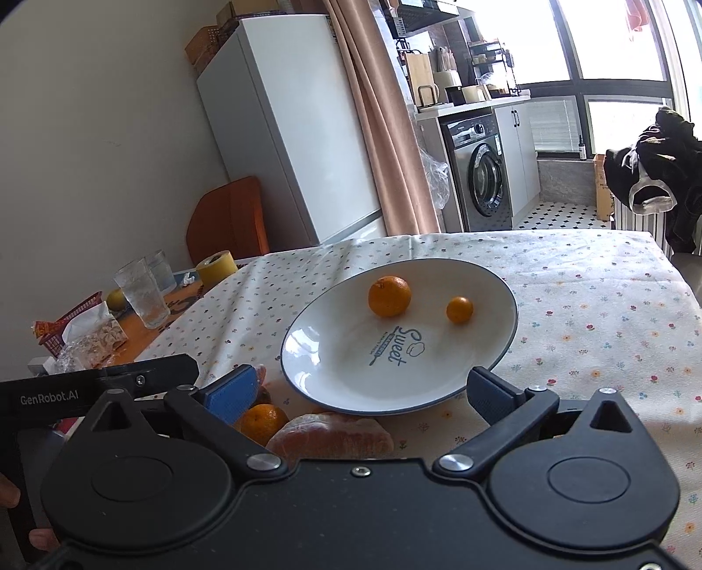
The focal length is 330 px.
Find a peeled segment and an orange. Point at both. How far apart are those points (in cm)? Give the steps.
Peeled segment: at (313, 436), depth ≈ 18.8 cm
Orange: at (391, 293), depth ≈ 31.6 cm
Offset in the image plane ≈ 10.5 cm
Depth offset = 31.6 - 18.8 = 12.8 cm
Total distance = sqrt(offset in the image plane^2 + depth offset^2) = sqrt(10.5^2 + 12.8^2) = 16.6 cm
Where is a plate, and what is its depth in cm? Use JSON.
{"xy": [347, 359], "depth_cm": 29.3}
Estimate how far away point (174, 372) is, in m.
0.152
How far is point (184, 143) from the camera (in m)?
1.165
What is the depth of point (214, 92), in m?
1.053
